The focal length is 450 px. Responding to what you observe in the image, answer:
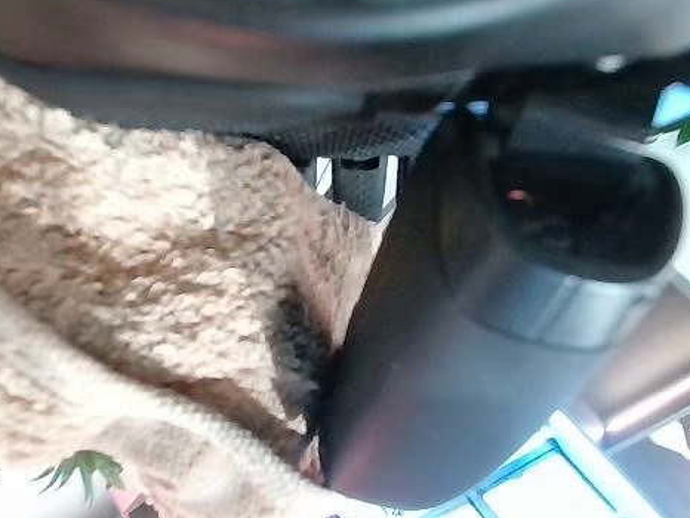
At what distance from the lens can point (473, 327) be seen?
0.057 metres

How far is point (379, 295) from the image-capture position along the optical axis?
0.239 feet

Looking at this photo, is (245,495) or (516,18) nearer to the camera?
(516,18)

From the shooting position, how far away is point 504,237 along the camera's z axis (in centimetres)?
5.1

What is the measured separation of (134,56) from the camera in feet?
0.198

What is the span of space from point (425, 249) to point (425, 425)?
0.028 m

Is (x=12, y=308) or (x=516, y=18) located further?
(x=12, y=308)

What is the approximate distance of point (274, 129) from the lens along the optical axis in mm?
73

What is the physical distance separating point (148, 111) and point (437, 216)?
4.7cm

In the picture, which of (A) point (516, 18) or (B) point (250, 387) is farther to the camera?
(B) point (250, 387)

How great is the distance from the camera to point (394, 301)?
0.069 meters

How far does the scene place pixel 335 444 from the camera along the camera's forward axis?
0.076m

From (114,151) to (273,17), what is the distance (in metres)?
0.038

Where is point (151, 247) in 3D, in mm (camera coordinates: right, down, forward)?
(-32, -2, 74)

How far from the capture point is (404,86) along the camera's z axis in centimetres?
6.2

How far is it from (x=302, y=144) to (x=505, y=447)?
5.9cm

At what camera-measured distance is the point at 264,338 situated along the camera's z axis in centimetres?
7.7

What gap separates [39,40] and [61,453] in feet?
0.220

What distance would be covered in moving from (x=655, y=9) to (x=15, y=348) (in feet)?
0.330

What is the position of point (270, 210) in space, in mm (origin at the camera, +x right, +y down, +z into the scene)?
(-13, -8, 76)

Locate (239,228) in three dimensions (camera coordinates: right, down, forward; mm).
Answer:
(-18, -5, 75)
